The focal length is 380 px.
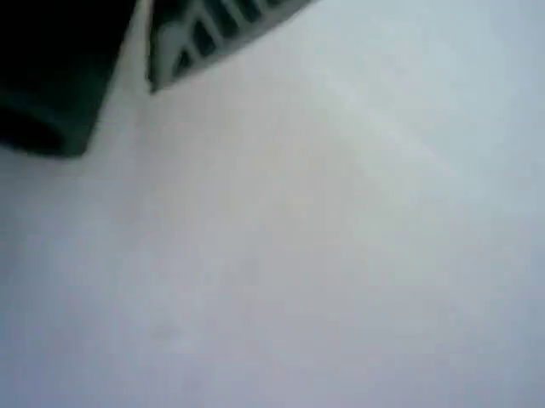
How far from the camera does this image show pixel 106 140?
0.144m

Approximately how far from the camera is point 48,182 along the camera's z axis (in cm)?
15.2

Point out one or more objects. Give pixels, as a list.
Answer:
- black sleeve (51, 76)
